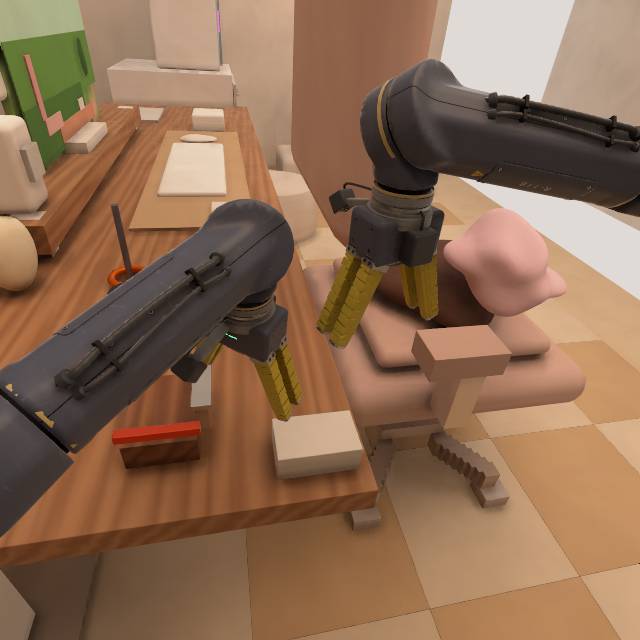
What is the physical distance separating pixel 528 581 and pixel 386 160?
1378 mm

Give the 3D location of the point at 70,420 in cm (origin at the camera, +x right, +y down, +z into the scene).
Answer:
(-16.7, 6.7, 28.1)

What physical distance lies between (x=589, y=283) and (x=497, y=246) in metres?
2.34

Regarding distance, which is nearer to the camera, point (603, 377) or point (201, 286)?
point (201, 286)

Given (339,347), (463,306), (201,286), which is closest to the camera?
(201,286)

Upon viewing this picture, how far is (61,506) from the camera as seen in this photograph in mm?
587

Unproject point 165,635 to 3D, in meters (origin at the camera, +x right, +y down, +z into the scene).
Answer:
(-0.398, 0.813, 1.083)

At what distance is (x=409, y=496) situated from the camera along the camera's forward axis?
1.45 m

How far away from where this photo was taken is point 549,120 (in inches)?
14.75

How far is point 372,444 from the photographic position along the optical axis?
63.69 inches

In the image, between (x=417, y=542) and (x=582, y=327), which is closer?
(x=417, y=542)

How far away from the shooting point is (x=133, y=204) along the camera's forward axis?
1.49 metres

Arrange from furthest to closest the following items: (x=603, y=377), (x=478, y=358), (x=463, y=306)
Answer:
(x=603, y=377)
(x=463, y=306)
(x=478, y=358)

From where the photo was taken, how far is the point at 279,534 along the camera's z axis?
51.71 inches

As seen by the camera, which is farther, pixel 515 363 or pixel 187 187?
pixel 187 187

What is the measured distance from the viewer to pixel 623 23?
3712 millimetres

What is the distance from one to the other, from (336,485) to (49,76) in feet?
5.40

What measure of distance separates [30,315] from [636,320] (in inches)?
116.51

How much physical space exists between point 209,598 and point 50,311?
86.8 cm

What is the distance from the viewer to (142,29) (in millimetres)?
3536

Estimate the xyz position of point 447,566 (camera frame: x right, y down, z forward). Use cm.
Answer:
(38.4, 74.3, 126.8)

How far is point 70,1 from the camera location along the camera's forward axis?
5.584 feet

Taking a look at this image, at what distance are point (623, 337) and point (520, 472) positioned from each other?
131.0 cm
